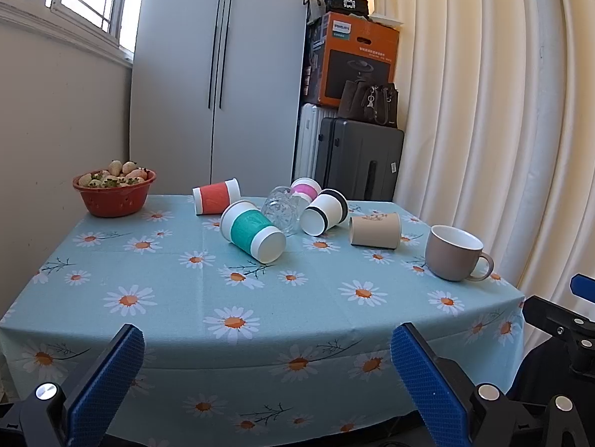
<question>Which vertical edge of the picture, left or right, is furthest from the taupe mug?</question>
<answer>left</answer>
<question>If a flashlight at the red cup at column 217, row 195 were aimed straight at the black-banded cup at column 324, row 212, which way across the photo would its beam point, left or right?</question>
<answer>right</answer>
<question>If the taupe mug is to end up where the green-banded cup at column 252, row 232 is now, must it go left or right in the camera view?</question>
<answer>left</answer>
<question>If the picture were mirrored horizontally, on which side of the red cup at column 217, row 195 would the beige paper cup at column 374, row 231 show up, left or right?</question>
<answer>left</answer>
